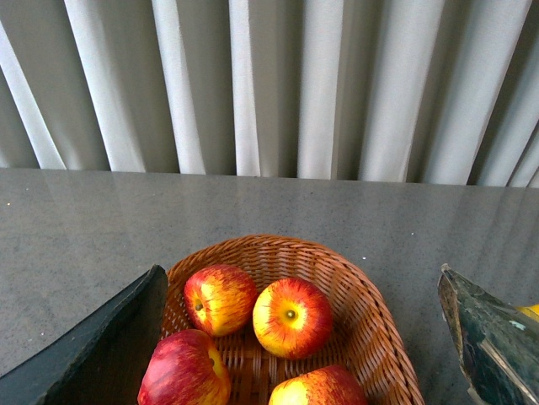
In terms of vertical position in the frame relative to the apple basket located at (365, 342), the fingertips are further up.
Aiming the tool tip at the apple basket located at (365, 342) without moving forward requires 8.0cm to the right and 18.9cm down.
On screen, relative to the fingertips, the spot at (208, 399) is lower.
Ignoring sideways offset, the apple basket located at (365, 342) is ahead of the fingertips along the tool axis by 12.5cm.
